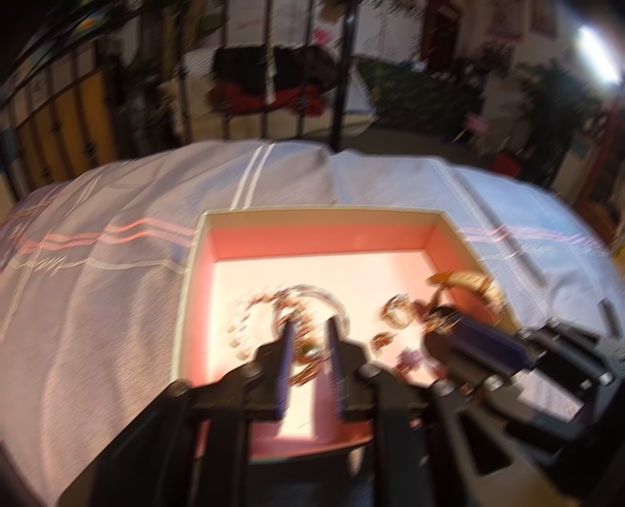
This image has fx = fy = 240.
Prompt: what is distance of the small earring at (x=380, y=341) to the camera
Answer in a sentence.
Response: From the look of it, the small earring at (x=380, y=341) is 15.3 centimeters from the camera.

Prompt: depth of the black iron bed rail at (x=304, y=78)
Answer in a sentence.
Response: Along the camera's viewing axis, the black iron bed rail at (x=304, y=78) is 53.5 centimeters out.

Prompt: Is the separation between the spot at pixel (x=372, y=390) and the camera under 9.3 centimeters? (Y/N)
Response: Y

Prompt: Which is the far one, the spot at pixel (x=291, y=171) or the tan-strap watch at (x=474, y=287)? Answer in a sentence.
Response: Between the spot at pixel (x=291, y=171) and the tan-strap watch at (x=474, y=287), the greater distance from the camera belongs to the spot at pixel (x=291, y=171).

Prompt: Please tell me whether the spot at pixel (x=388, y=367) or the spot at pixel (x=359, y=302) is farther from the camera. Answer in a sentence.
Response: Measured from the camera, the farther of the spot at pixel (x=388, y=367) and the spot at pixel (x=359, y=302) is the spot at pixel (x=359, y=302).

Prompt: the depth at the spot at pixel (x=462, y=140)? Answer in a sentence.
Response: The range from the camera to the spot at pixel (x=462, y=140) is 219.8 centimeters.

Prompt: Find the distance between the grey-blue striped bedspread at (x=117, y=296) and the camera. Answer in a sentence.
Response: The scene depth at the grey-blue striped bedspread at (x=117, y=296) is 14.3 centimeters.

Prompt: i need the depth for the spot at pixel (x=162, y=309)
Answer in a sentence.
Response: The z-distance from the camera to the spot at pixel (x=162, y=309) is 14.4 centimeters.

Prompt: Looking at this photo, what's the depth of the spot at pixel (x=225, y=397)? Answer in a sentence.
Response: The distance between the camera and the spot at pixel (x=225, y=397) comes out to 6.4 centimeters.

